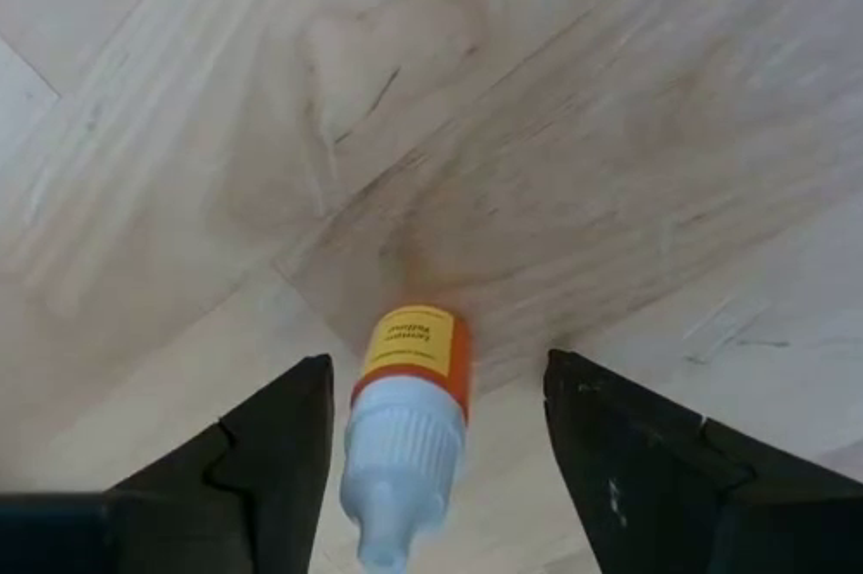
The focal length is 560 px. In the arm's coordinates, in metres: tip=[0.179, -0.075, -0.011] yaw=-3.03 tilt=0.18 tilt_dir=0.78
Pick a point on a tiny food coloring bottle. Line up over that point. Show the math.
Tiny food coloring bottle: pixel (412, 405)
Spot straight below the gripper: (435, 366)
Error right in the picture: about -0.003 m
Error up in the picture: about 0.009 m (measured in the arm's xy plane; from this camera angle, the point appears below the landing spot)
Picture right, in the arm's axes = (cos(yaw), sin(yaw)) = (cos(-3.03), sin(-3.03)) = (-0.994, -0.111)
Picture up, in the arm's axes = (-sin(yaw), cos(yaw)) = (0.111, -0.994)
Move = error right * picture right + error up * picture up = -0.003 * (-0.994, -0.111) + 0.009 * (0.111, -0.994) = (0.004, -0.009) m
New position = tip + move = (0.179, -0.075) + (0.004, -0.009) = (0.183, -0.084) m
Length of the move = sqrt(0.004^2 + (-0.009)^2) = 0.010 m
Lined up to begin with (within 0.02 m)? 0.010 < 0.02, so yes
